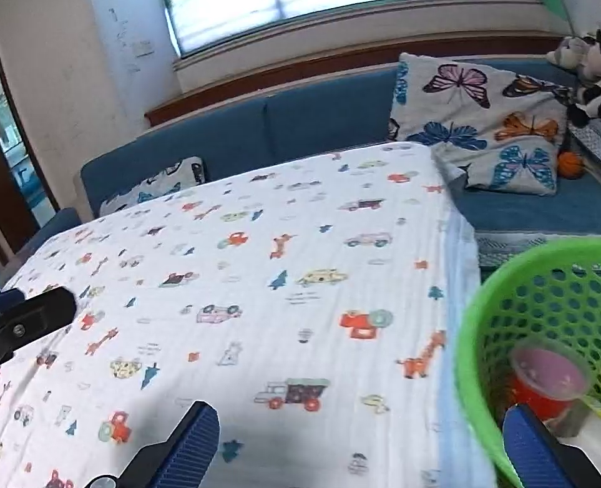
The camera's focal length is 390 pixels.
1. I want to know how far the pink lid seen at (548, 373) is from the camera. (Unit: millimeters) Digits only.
302
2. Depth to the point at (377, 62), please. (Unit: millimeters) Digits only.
1465
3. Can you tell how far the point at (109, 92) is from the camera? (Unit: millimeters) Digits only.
1618
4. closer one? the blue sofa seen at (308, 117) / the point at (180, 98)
blue sofa seen at (308, 117)
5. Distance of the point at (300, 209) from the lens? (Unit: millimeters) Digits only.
524
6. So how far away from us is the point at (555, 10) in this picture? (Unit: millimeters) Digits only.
1118
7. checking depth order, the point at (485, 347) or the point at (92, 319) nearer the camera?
point at (485, 347)
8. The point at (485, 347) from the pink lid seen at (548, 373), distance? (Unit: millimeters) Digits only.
105
